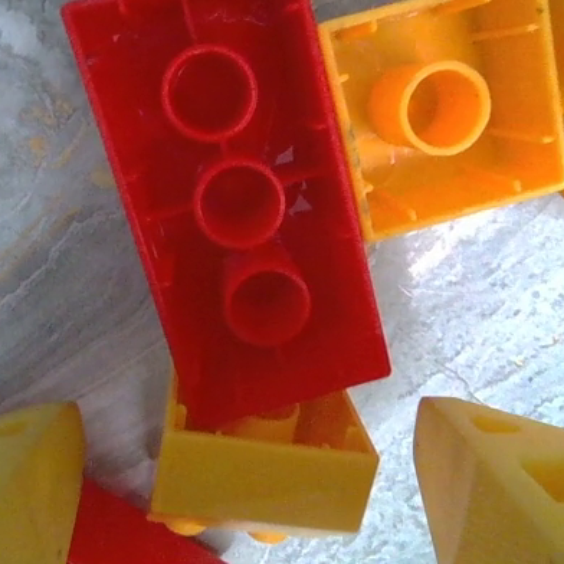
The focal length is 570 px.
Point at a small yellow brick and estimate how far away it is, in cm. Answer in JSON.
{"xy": [261, 464], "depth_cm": 8.0}
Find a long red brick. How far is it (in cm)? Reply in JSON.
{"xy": [232, 205], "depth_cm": 8.2}
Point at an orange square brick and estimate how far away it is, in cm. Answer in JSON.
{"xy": [448, 111], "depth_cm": 8.7}
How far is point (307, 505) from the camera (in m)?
0.082
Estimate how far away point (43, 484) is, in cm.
7.7
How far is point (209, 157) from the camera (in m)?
0.081
